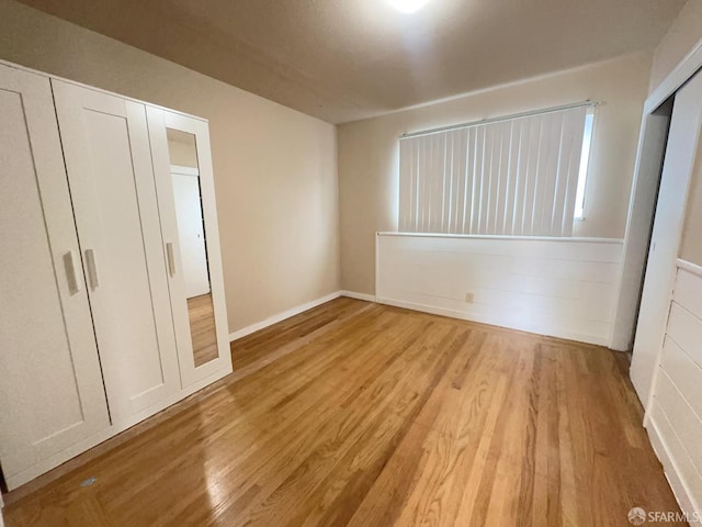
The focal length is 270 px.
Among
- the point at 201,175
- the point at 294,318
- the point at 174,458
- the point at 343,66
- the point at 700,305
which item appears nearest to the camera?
the point at 700,305

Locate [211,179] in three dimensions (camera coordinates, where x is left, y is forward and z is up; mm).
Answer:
(1063, 2088, 638)

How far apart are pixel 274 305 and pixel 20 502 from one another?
2297mm

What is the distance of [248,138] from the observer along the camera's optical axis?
115 inches

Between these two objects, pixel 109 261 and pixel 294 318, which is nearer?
pixel 109 261

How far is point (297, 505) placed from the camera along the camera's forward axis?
1259mm

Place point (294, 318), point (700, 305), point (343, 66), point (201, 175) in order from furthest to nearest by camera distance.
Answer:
point (294, 318), point (343, 66), point (201, 175), point (700, 305)

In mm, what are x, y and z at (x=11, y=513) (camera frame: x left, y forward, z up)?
(1542, 1248, -1133)

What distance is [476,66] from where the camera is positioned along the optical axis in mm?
2404

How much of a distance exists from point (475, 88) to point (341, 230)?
7.96 ft

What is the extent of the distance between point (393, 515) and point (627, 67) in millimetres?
3646

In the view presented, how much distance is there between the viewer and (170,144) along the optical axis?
184 centimetres

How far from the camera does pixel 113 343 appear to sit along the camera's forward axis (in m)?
1.64

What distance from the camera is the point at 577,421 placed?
1.72m

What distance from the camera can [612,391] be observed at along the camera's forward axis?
2.00 m

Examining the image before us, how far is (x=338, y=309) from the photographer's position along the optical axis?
388 cm

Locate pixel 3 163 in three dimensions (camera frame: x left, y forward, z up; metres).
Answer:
(1.58, 1.25, 0.46)

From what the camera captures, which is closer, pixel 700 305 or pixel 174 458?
pixel 700 305

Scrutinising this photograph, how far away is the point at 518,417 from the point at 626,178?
2284mm

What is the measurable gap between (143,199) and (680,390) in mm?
3127

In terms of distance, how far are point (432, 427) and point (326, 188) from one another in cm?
324

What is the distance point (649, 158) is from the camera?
7.18ft
